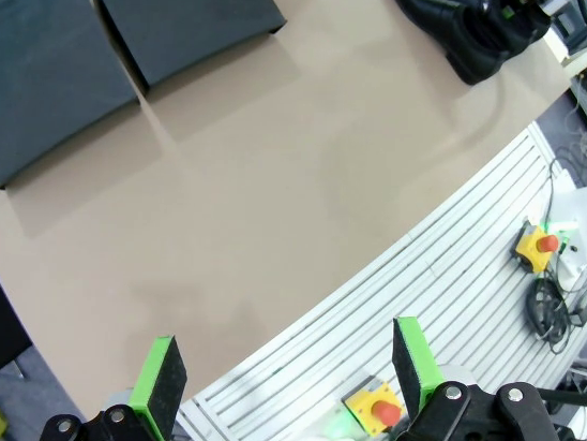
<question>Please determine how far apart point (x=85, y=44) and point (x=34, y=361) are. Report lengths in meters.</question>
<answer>Estimated: 1.245 m.</answer>
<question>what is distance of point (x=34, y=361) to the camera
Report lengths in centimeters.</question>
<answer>Depth: 113.5 cm.</answer>
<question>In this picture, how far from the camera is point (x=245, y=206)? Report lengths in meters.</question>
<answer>I'd estimate 0.508 m.</answer>
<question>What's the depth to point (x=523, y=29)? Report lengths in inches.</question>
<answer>22.8 in from the camera.</answer>
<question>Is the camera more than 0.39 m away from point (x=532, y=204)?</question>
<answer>yes</answer>
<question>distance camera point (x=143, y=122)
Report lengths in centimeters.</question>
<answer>49.0 cm from the camera.</answer>
